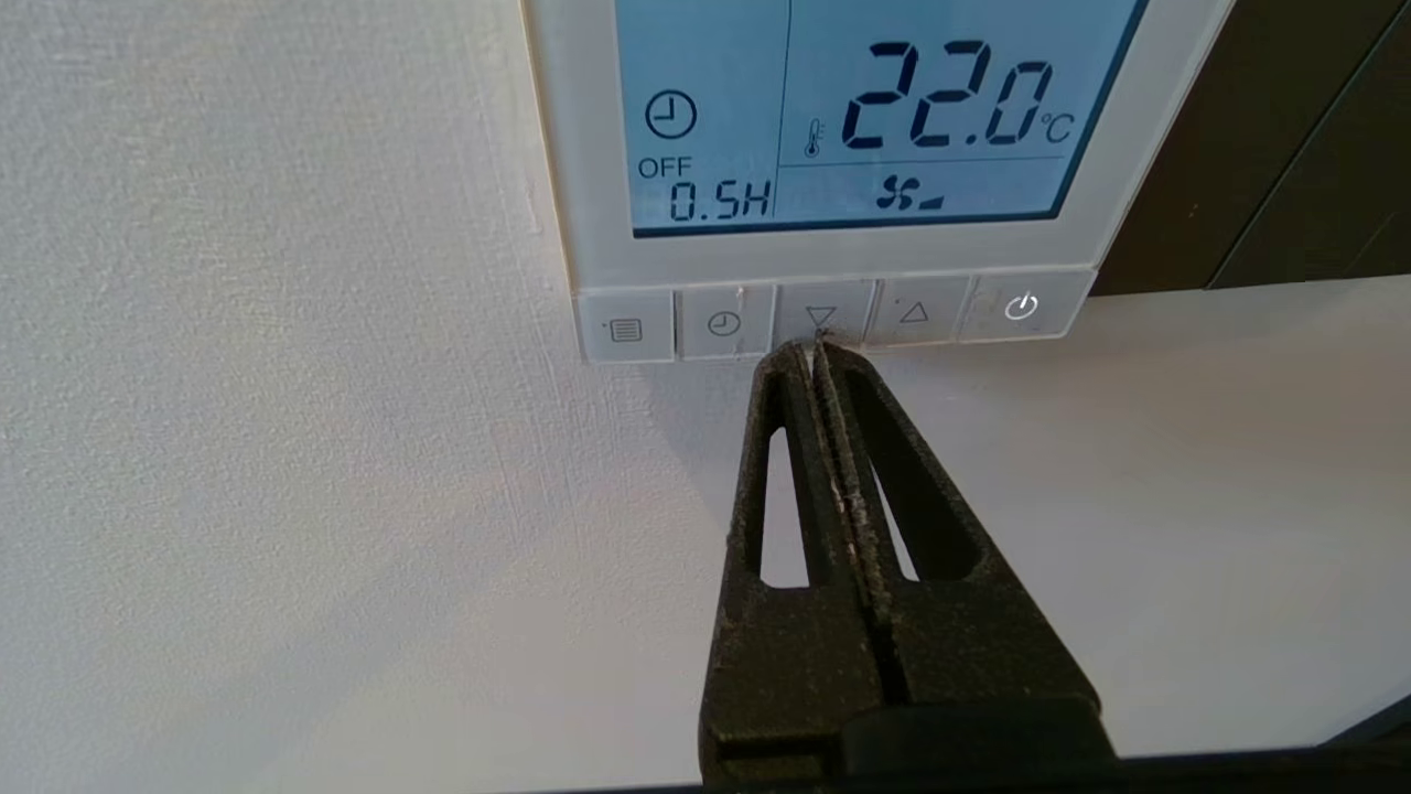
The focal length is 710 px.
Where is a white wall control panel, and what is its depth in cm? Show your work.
Position in the image: (574, 165)
Endpoints: (553, 181), (1142, 181)
Size in pixels = 1142 - 553 = 589 px
Actual size ≈ 8.1 cm
Depth = focal length × actual size / size in pixels = 710 × 8.1 / 589 = 9.8 cm
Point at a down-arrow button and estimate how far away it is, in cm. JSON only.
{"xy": [822, 313], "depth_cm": 11.1}
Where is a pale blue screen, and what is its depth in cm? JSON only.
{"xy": [860, 111], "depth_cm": 8.7}
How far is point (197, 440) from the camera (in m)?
0.140
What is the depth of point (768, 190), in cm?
9.4
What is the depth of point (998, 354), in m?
0.150
